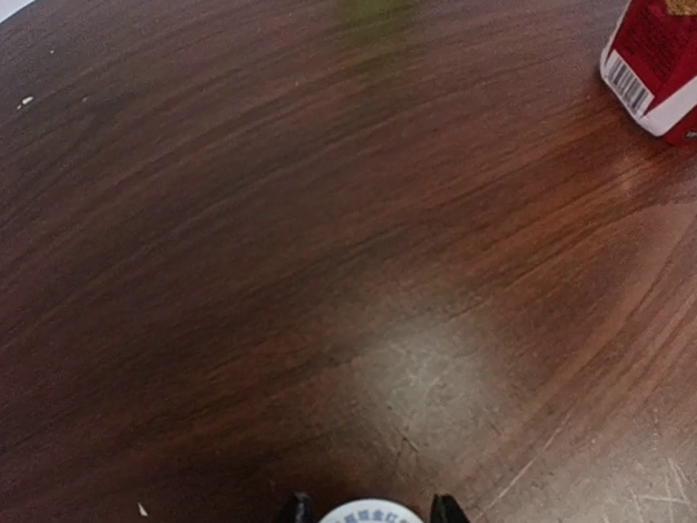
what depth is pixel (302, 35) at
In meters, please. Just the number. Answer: 0.20
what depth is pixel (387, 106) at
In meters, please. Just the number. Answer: 0.18
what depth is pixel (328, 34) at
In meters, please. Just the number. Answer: 0.20
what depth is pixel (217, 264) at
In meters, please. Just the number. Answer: 0.15
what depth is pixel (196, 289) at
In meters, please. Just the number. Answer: 0.15
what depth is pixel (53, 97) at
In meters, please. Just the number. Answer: 0.20
